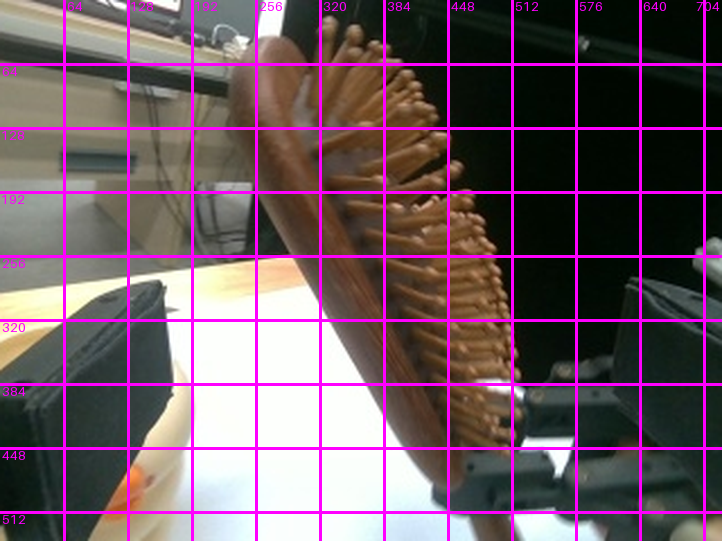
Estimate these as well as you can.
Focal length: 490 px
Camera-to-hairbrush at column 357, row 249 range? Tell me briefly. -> 11.0 cm or so.
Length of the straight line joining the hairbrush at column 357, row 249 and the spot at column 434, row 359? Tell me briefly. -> I get 3.6 cm.
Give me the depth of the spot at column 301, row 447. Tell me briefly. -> 33.9 cm.
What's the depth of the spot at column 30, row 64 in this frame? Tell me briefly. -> I'd estimate 85.8 cm.
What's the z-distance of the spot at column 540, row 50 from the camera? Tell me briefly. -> Somewhere near 114.1 cm.
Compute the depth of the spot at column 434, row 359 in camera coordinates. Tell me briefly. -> 12.4 cm, roughly.
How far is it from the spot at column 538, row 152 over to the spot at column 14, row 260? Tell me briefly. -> Straight line: 152.2 cm.
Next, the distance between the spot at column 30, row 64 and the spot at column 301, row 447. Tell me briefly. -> roughly 91.2 cm
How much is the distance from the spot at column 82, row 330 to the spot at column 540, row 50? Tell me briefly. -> Straight line: 127.0 cm.
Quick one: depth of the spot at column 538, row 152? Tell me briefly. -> Roughly 118.7 cm.
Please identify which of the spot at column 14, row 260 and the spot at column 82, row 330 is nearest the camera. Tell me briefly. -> The spot at column 82, row 330.
